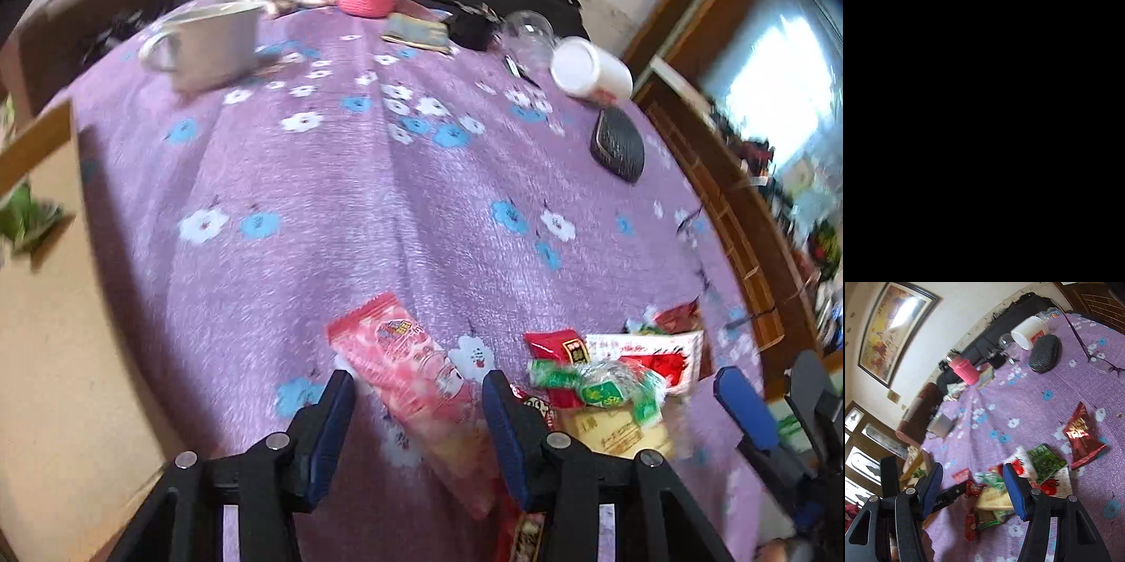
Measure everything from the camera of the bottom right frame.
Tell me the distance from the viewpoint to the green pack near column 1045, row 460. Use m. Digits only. 0.14
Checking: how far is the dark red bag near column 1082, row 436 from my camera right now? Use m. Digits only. 0.12
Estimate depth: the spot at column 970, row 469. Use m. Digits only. 0.26
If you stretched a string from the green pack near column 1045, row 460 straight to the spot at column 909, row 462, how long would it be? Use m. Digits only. 2.68
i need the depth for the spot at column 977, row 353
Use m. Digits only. 1.35
